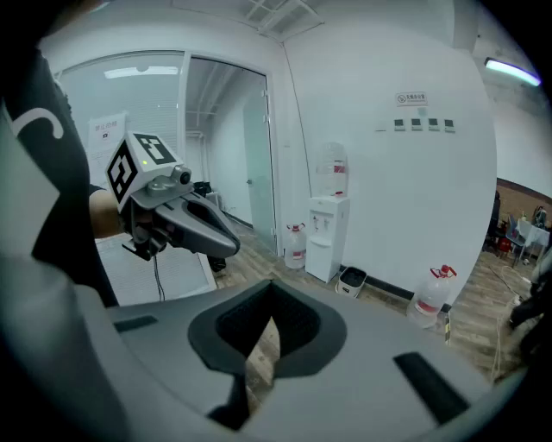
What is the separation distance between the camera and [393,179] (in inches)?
32.02

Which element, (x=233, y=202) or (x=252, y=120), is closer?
(x=252, y=120)

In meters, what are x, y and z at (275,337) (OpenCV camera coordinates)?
(0.003, 0.883, 0.764)

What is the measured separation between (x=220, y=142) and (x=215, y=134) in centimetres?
53.8

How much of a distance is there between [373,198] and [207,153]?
15.717 ft

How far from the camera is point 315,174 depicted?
1.370 meters

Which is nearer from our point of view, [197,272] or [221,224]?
[221,224]

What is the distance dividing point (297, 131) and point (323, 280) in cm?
168.6

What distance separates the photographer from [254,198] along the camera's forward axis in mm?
2050

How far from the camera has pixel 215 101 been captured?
8.755ft

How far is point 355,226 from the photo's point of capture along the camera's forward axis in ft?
3.802

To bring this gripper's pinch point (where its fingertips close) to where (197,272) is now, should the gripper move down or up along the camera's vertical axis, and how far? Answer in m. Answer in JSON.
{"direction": "down", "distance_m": 0.474}

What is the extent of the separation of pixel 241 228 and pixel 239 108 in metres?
2.543

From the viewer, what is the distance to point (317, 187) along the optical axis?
3.708 ft

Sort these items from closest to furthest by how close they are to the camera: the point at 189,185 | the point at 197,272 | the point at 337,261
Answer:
the point at 189,185 < the point at 197,272 < the point at 337,261

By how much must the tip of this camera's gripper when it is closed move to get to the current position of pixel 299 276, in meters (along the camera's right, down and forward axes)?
(0.282, 0.615, 1.274)

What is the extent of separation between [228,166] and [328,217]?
275.4 centimetres

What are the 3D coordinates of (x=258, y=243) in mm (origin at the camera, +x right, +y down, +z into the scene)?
(-285, 452, 2177)

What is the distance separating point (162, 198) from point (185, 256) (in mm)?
1142

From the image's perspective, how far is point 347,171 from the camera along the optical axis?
1.088 m

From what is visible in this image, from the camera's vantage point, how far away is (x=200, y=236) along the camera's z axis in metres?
0.139

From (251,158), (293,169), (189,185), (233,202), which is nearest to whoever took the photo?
(189,185)

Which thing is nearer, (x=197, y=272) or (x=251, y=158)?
(x=197, y=272)

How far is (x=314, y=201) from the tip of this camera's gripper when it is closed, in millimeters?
1109

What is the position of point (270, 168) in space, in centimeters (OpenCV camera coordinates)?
(-5.6, -56.3, 146.7)

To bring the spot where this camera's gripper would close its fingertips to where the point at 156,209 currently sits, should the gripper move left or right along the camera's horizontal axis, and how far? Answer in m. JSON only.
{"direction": "left", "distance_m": 0.132}

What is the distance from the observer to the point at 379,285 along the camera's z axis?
103.0 cm
